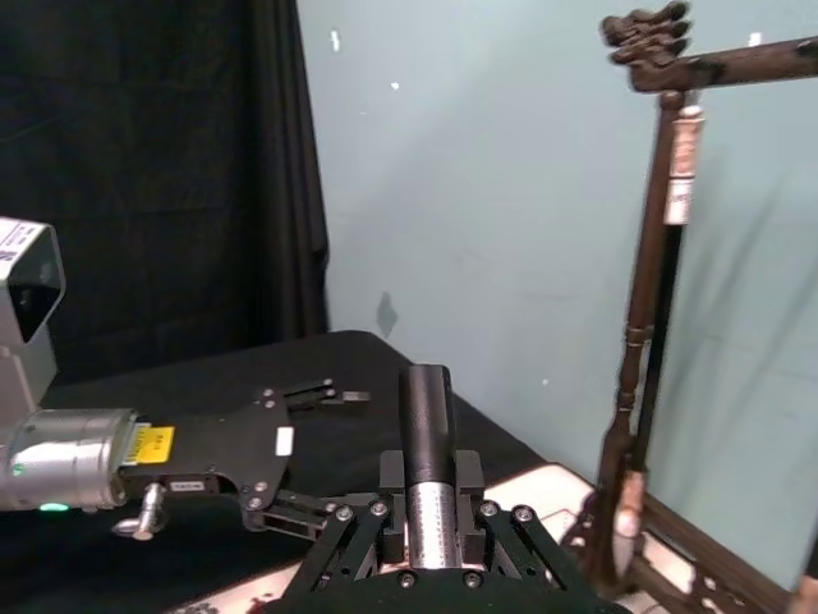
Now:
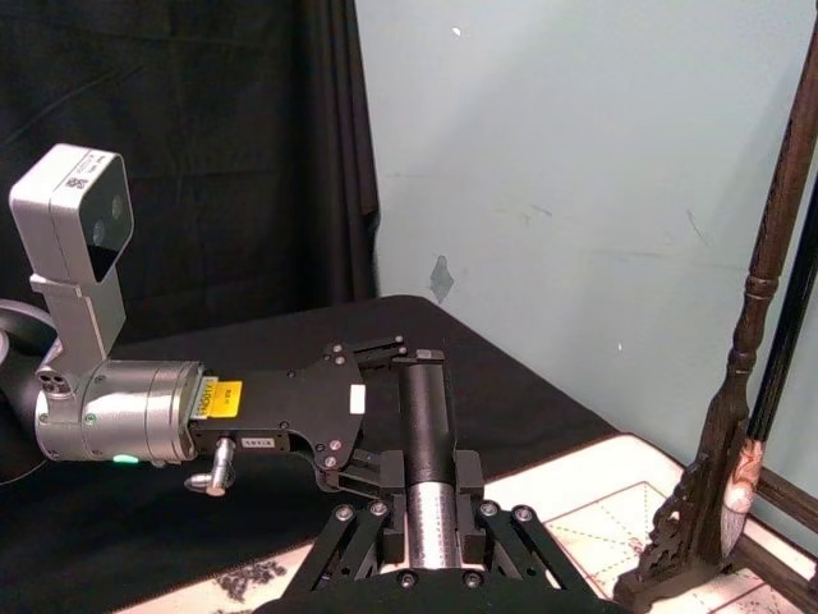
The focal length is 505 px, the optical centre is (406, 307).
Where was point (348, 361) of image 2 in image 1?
[278, 404]
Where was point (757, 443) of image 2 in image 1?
[636, 473]
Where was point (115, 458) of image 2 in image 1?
[43, 507]
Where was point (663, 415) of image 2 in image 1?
[584, 445]
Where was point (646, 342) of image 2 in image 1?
[566, 377]
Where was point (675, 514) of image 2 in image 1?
[578, 540]
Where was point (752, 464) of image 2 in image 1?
[634, 493]
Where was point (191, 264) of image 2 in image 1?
[138, 301]
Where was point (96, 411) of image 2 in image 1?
[24, 461]
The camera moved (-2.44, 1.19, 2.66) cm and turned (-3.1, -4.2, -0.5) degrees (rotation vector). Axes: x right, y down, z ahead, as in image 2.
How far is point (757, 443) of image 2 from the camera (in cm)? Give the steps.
Match in image 1: (636, 473)
Lens distortion: small
With the camera's turn undone = (636, 473) rotated by (3.1, 4.2, 0.5) degrees = (677, 451)
Shift in x = 677 - 757 = -80 px
Pixels from centre = 677 - 406 = 271 px
Depth = (focal length * move right - pixels from centre * move ahead) / shift = (505 * (-2.44) - 271 * 2.66) / (-80) = (-1232.2 - 720.86) / (-80) = -1953.06 / (-80) = 24.4 cm
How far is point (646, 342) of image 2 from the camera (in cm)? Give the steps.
Match in image 1: (566, 377)
Lens distortion: small
With the camera's turn undone = (566, 377) rotated by (3.1, 4.2, 0.5) degrees = (606, 352)
Shift in x = 606 - 646 = -40 px
Pixels from centre = 606 - 406 = 200 px
Depth = (focal length * move right - pixels from centre * move ahead) / shift = (505 * (-2.44) - 200 * 2.66) / (-40) = (-1232.2 - 532) / (-40) = -1764.2 / (-40) = 44.1 cm
